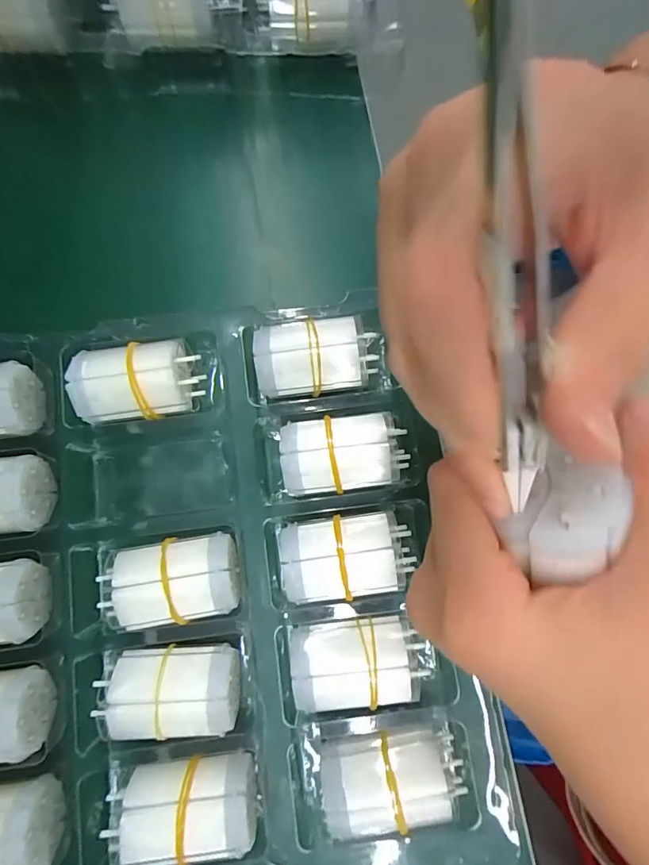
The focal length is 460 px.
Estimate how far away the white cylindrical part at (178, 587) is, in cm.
23.5
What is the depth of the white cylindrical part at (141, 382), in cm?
25.2
